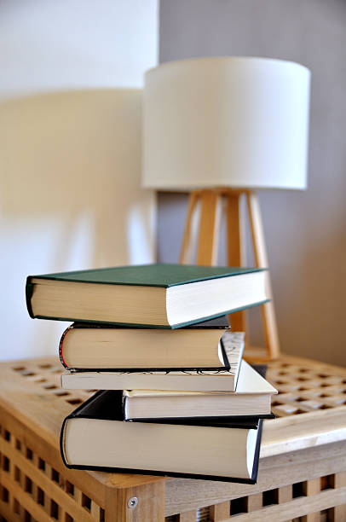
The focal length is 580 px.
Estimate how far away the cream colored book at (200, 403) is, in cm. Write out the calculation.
Endpoints: (123, 392), (275, 389)
True size ~ 16.0 cm
Size in pixels = sqrt((275 - 123)**2 + (392 - 389)**2) = 152 px
Depth = focal length * true size / size in pixels = 580 * 16.0 / 152 = 61.1 cm
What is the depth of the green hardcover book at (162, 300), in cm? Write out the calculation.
Endpoints: (25, 286), (269, 300)
True size ~ 27.1 cm
Size in pixels = sqrt((269 - 25)**2 + (300 - 286)**2) = 244 px
Depth = focal length * true size / size in pixels = 580 * 27.1 / 244 = 64.4 cm
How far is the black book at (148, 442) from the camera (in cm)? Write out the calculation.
Endpoints: (61, 427), (260, 443)
True size ~ 20.9 cm
Size in pixels = sqrt((260 - 61)**2 + (443 - 427)**2) = 200 px
Depth = focal length * true size / size in pixels = 580 * 20.9 / 200 = 60.6 cm
